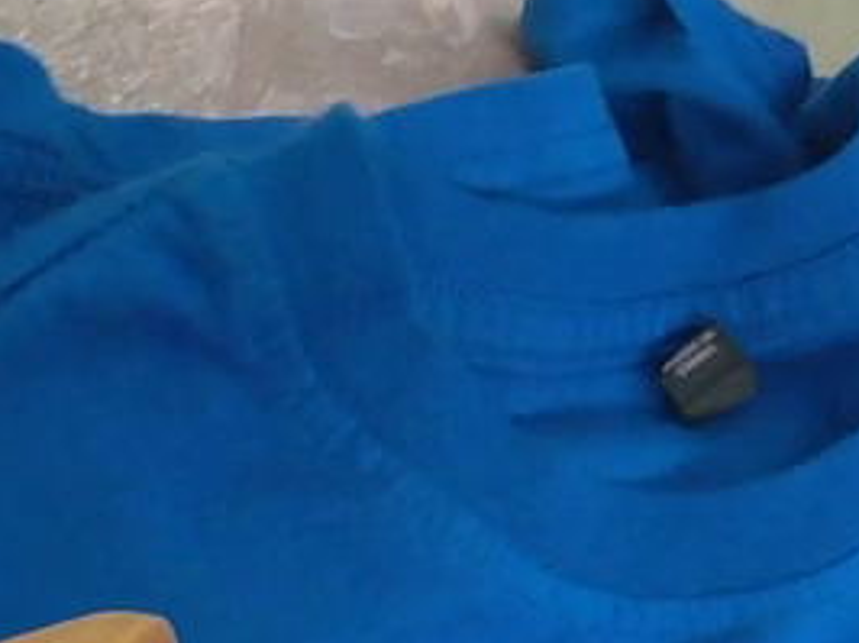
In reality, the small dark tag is 0.016 metres wide.
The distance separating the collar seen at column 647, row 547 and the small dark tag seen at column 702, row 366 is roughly 0.038 metres.
